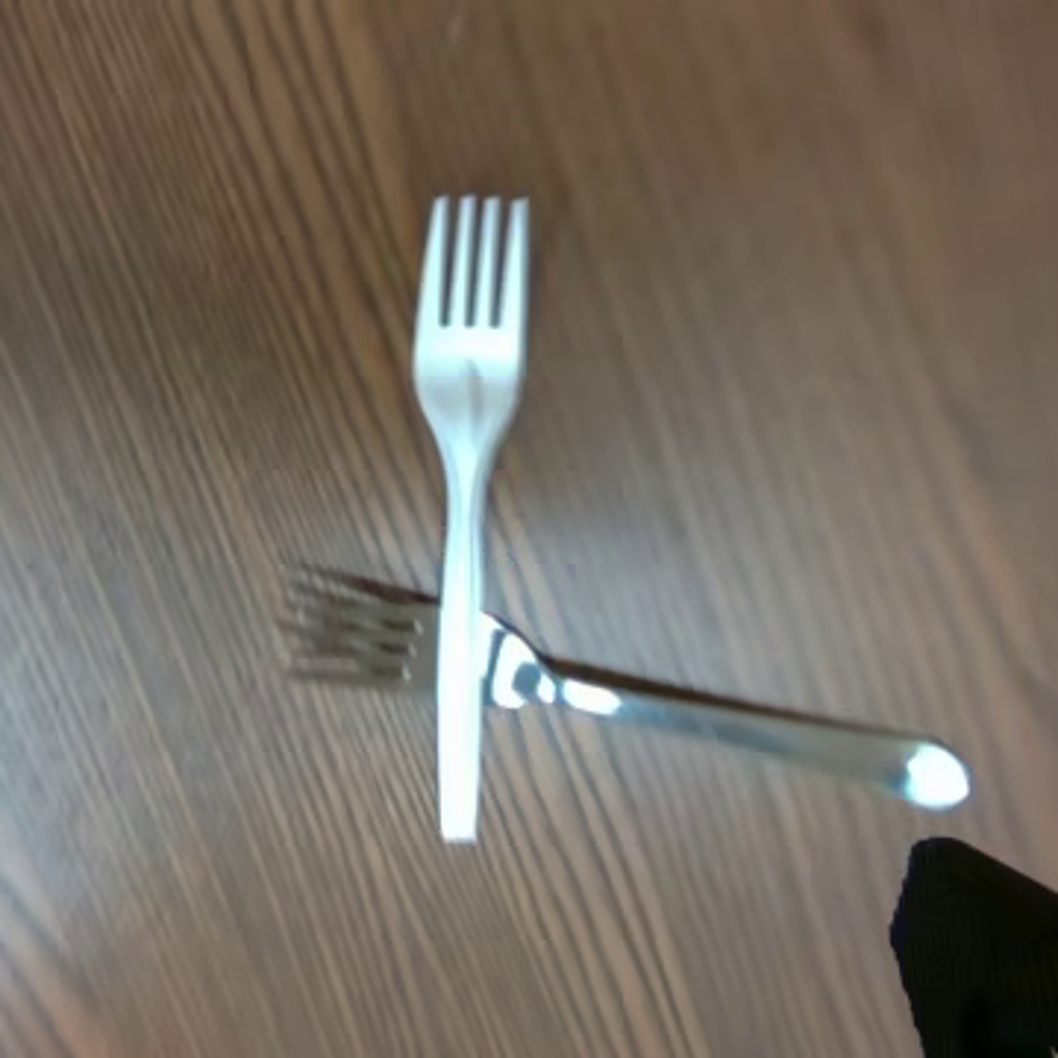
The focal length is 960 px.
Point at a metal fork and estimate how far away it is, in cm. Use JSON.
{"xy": [360, 627], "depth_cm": 25.4}
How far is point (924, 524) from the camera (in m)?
0.255
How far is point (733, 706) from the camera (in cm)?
26.2
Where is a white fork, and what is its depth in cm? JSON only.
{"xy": [471, 324], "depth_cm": 24.0}
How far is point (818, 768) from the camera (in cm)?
26.7
